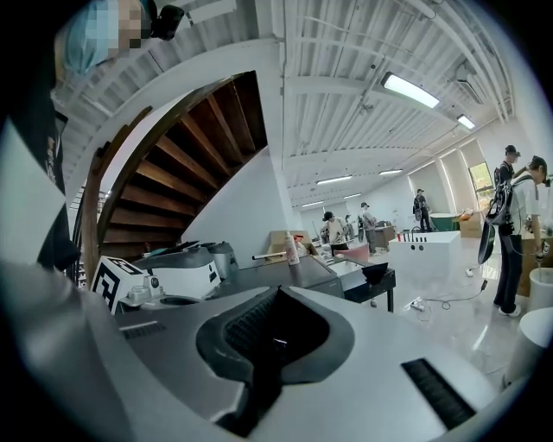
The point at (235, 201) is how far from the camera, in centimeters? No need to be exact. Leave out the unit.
192
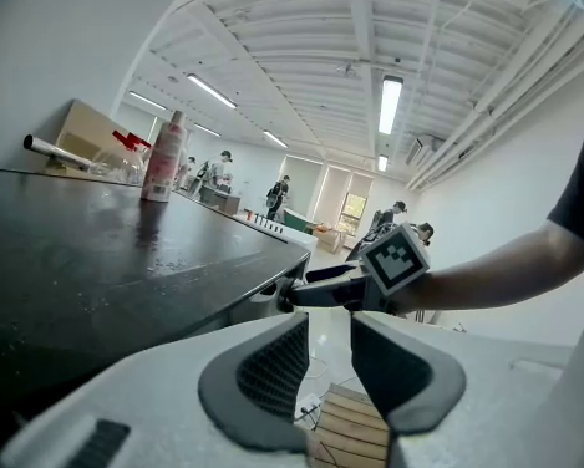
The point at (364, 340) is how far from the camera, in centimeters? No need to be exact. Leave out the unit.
9
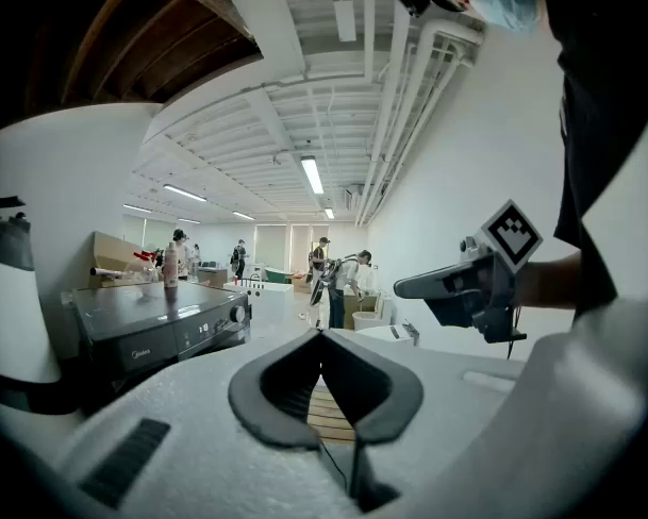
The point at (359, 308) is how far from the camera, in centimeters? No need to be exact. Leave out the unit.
271
